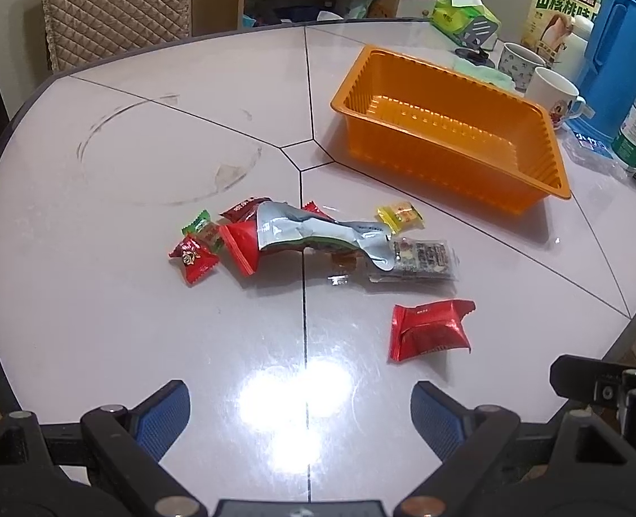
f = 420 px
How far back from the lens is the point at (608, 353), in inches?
13.8in
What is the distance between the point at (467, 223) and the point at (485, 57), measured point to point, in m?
0.535m
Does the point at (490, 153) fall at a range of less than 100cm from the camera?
Yes
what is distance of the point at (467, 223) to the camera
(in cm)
42.8cm
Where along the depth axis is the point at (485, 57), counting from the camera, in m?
0.751m
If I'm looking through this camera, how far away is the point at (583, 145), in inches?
21.6in
